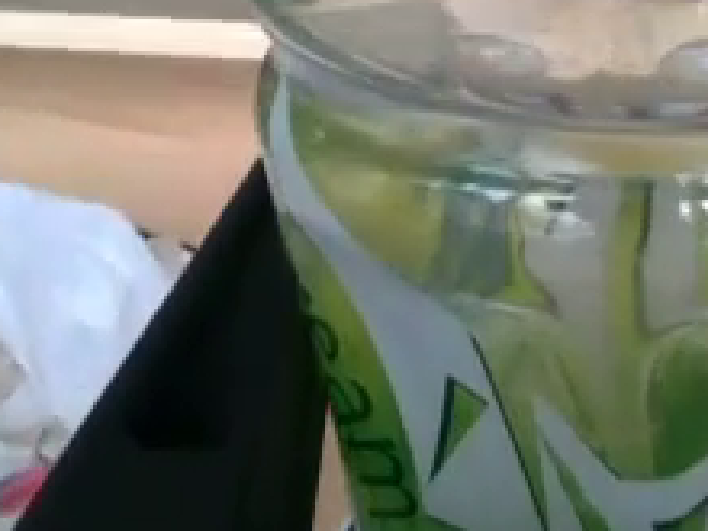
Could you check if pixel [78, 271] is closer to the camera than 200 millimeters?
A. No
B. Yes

A

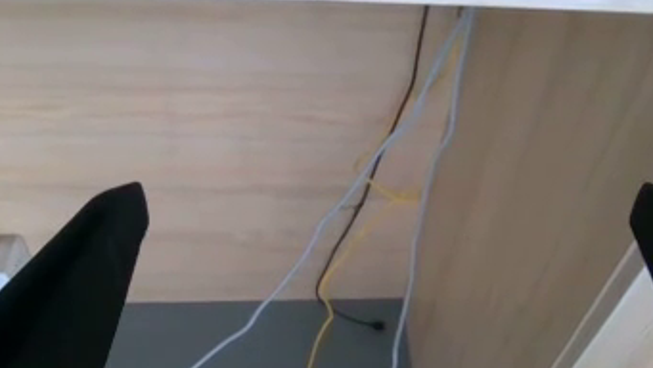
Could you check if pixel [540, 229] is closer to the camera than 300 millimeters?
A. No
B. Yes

A

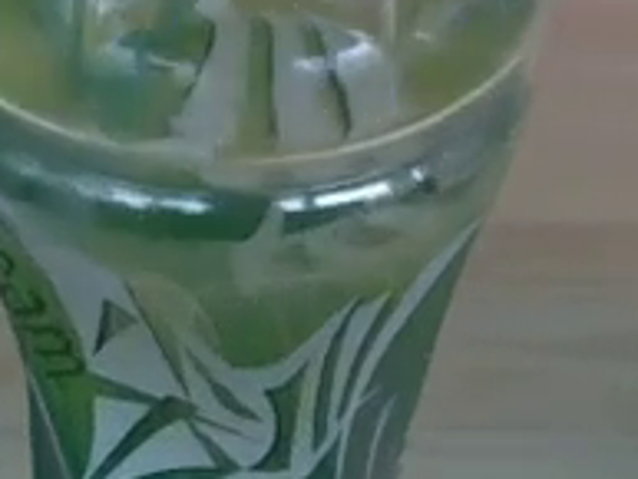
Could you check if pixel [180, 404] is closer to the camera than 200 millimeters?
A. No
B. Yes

B

